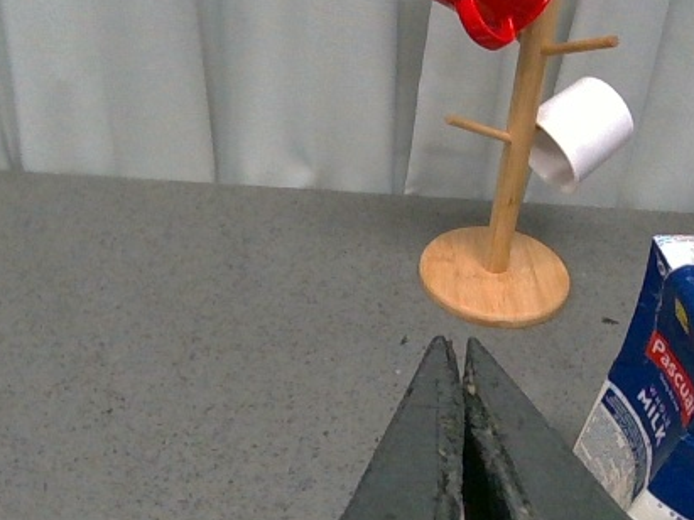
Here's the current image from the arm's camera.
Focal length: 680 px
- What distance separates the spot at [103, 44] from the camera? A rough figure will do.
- 636 mm.
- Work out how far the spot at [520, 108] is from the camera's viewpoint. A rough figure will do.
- 481 mm.
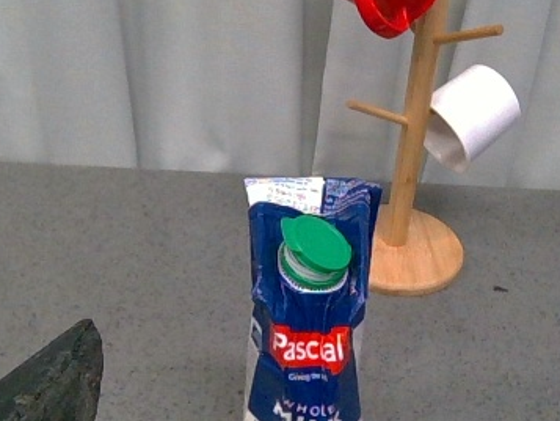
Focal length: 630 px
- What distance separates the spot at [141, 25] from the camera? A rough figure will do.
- 648 mm.
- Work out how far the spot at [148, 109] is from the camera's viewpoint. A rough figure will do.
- 693 mm.
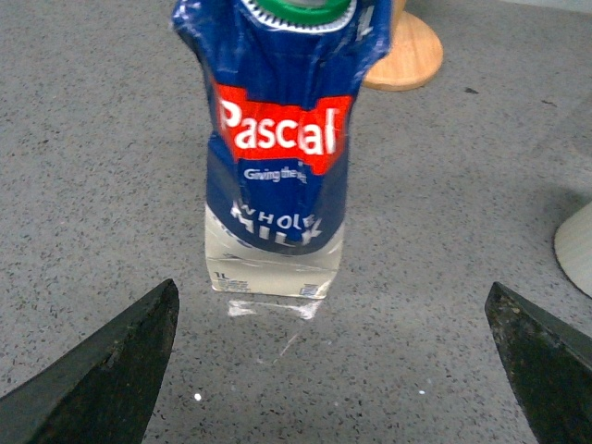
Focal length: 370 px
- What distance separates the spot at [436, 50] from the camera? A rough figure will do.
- 378 mm.
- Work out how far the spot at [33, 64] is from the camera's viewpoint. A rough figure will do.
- 327 mm.
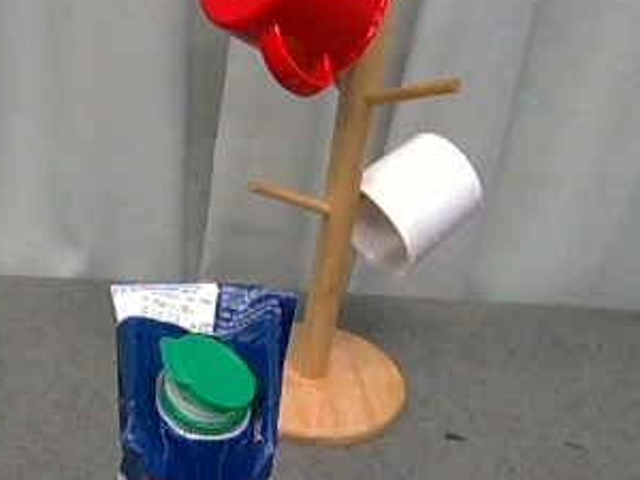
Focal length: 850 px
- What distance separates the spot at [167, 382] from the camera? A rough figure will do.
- 264 mm.
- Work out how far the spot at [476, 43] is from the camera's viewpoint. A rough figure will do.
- 640 mm.
